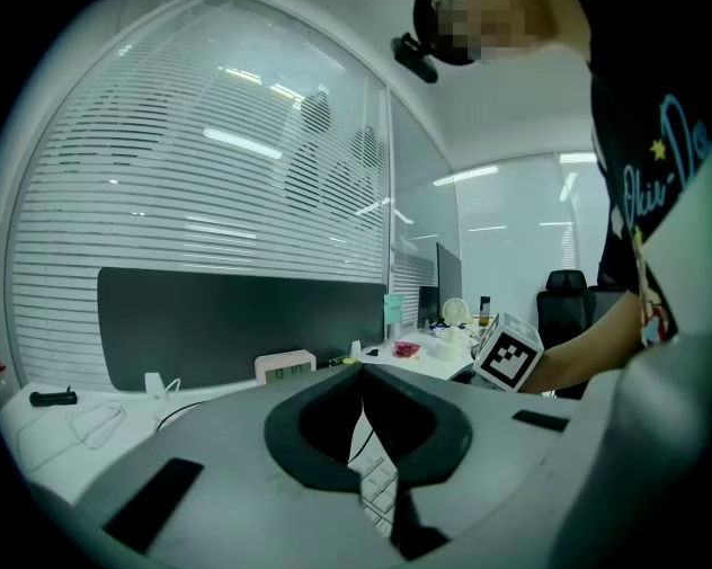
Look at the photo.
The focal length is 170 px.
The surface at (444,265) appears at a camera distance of 82 centimetres.
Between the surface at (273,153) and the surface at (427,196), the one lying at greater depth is the surface at (427,196).
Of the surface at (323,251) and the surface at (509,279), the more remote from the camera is the surface at (509,279).
